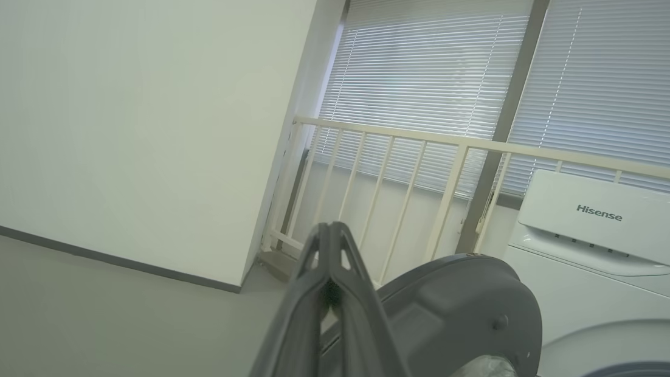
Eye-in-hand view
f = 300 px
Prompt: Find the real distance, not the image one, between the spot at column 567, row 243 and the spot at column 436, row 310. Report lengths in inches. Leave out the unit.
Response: 13.8

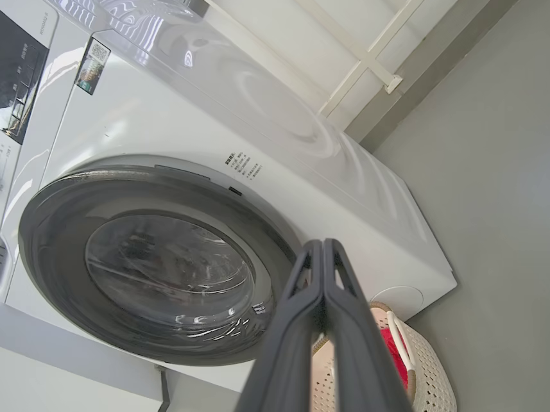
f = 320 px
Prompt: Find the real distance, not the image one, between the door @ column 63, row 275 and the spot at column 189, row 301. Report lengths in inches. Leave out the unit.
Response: 8.7

